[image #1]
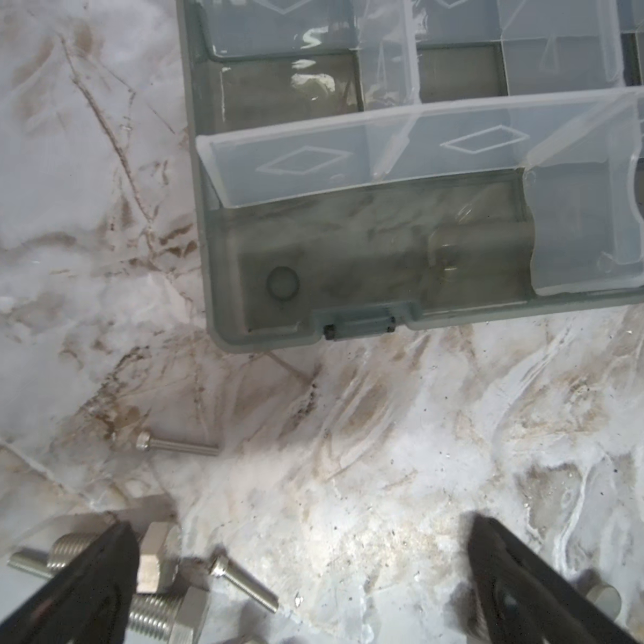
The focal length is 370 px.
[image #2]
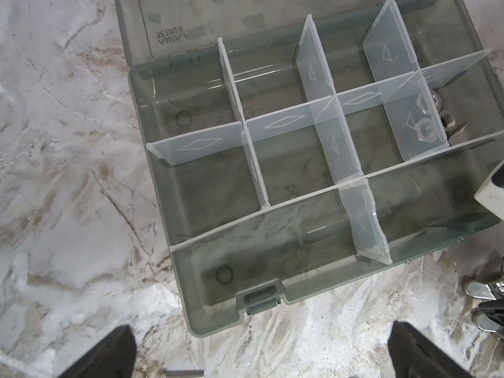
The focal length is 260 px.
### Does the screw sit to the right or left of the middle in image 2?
left

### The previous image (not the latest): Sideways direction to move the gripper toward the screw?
left

